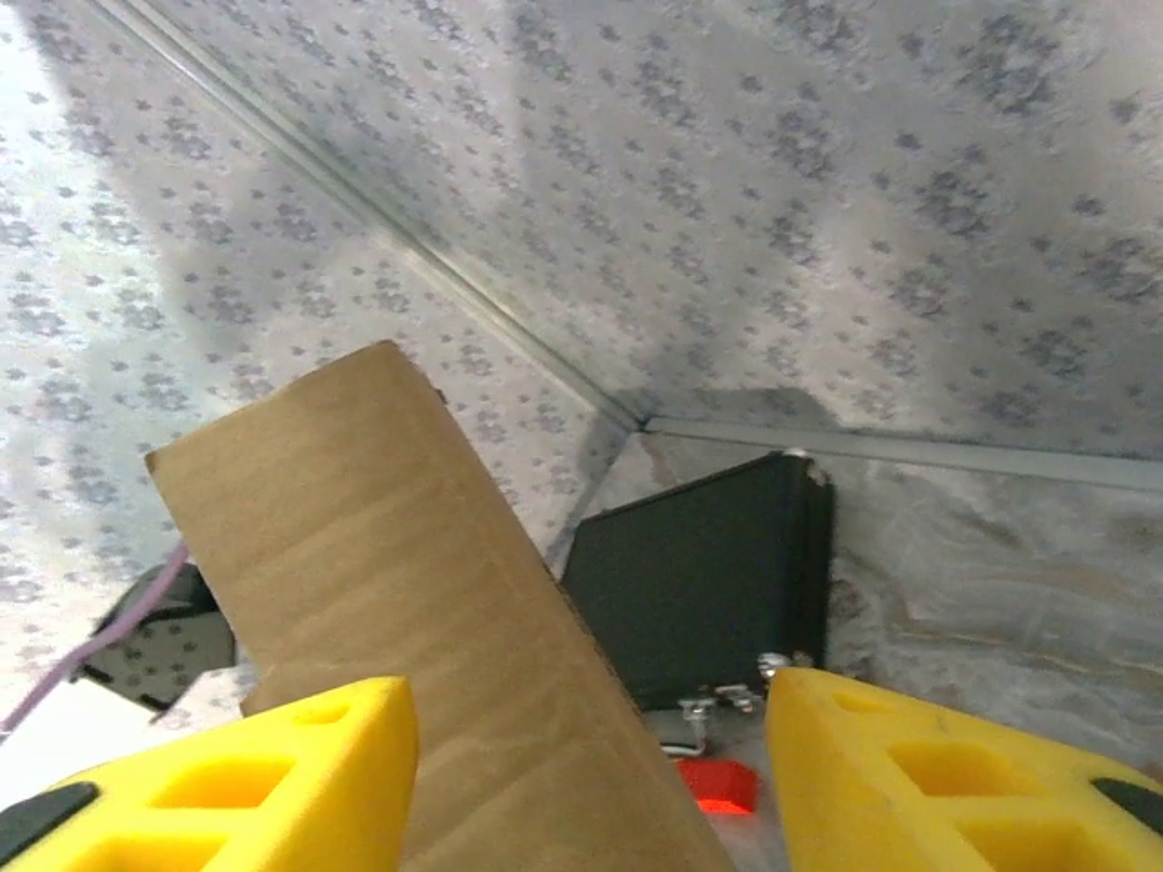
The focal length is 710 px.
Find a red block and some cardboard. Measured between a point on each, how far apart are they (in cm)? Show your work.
Red block: pixel (724, 789), depth ≈ 50.9 cm
Cardboard: pixel (360, 549), depth ≈ 14.6 cm
Difference in the image plane ≈ 27.4 cm
Depth difference = 50.9 - 14.6 = 36.3 cm
Total distance = sqrt(difference in the image plane^2 + depth difference^2) = sqrt(27.4^2 + 36.3^2) = 45.5 cm
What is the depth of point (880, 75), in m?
0.328
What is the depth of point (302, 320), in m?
0.801
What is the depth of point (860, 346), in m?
0.539
